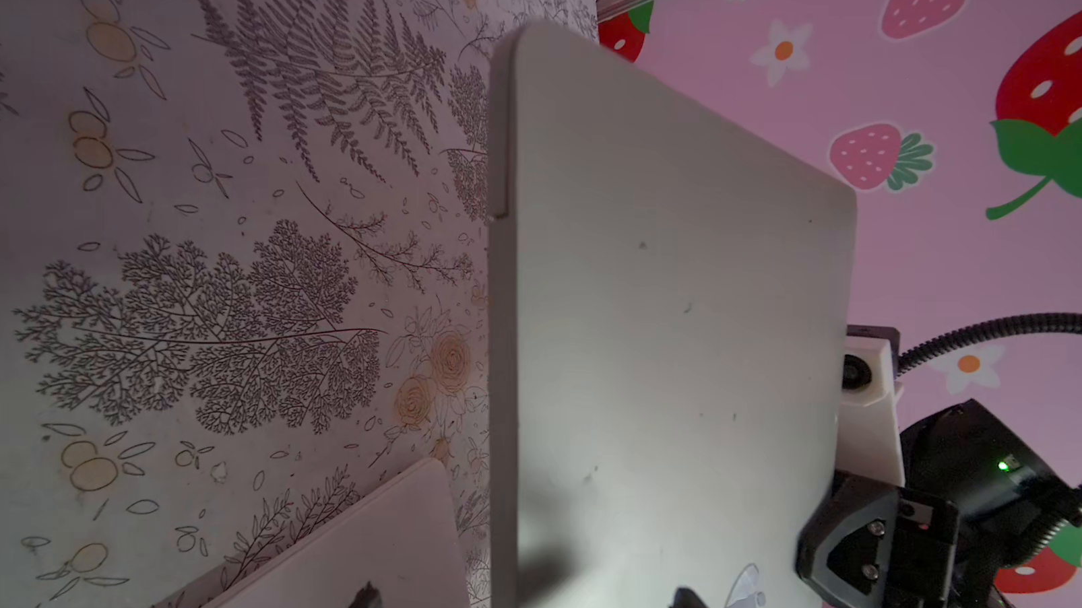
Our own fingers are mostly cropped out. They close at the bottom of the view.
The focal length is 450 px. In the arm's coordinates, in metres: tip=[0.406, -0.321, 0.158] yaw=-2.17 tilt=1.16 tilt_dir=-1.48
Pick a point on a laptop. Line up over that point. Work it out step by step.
Laptop: at (672, 238)
Where the gripper would land: (538, 595)
Error right in the image: about 0.022 m
Error up in the image: about 0.076 m
Image right, in the arm's axes = (cos(yaw), sin(yaw)) = (cos(-2.17), sin(-2.17)) = (-0.564, -0.826)
Image up, in the arm's axes = (-sin(yaw), cos(yaw)) = (0.826, -0.564)
Move = error right * image right + error up * image up = 0.022 * (-0.564, -0.826) + 0.076 * (0.826, -0.564) = (0.050, -0.061) m
Goal = tip + move = (0.406, -0.321) + (0.050, -0.061) = (0.456, -0.382) m
Length of the move = sqrt(0.050^2 + (-0.061)^2) = 0.079 m
Lined up before the move (within 0.02 m)? 0.079 >= 0.02, so no
